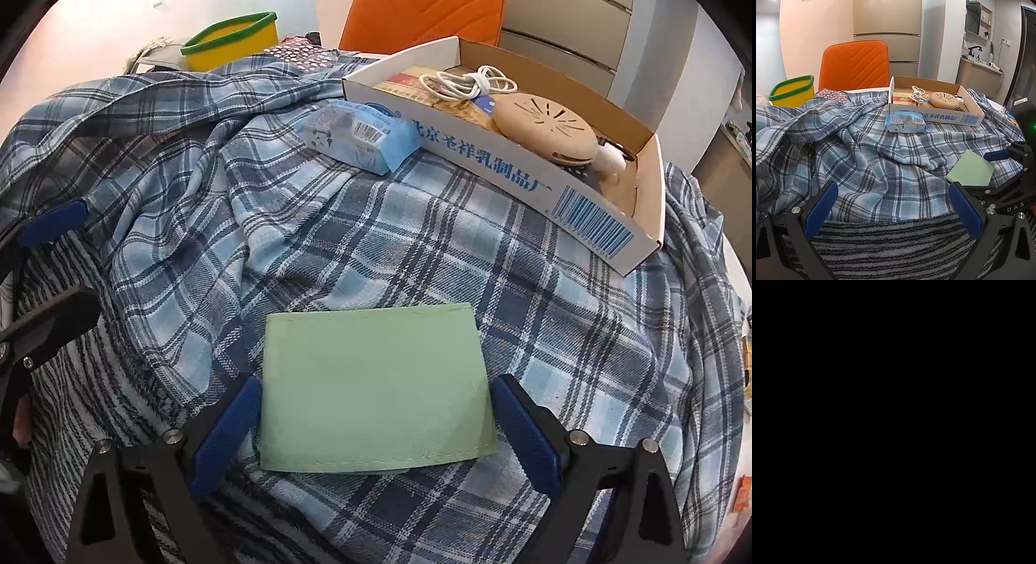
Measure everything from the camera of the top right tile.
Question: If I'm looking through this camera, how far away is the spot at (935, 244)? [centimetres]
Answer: Around 8.9 cm

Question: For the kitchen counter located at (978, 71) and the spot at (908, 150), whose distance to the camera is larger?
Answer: The kitchen counter located at (978, 71)

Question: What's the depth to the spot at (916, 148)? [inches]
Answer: Around 8.9 in

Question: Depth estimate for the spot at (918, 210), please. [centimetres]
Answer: Around 15.2 cm

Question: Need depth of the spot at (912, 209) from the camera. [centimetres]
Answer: Around 15.3 cm

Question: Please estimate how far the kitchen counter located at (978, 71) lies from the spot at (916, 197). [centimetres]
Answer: Around 158.3 cm

